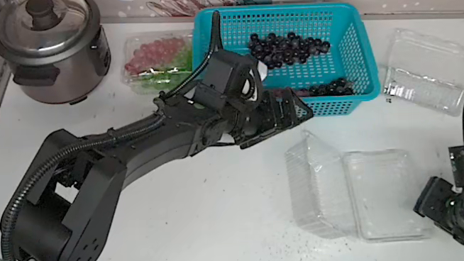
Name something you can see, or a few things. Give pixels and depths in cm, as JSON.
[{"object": "dark purple grape bunch", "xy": [274, 51], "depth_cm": 112.9}, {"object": "clear clamshell container", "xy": [428, 72], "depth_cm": 113.4}]
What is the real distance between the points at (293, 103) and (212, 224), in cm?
27.0
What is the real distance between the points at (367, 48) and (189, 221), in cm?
48.6
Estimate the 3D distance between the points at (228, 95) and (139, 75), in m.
0.35
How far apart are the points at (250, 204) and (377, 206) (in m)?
0.23
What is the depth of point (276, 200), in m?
0.95
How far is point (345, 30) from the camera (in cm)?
112.8
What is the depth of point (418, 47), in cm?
118.4
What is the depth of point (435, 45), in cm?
118.5
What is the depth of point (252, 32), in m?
1.15
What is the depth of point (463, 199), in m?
0.75
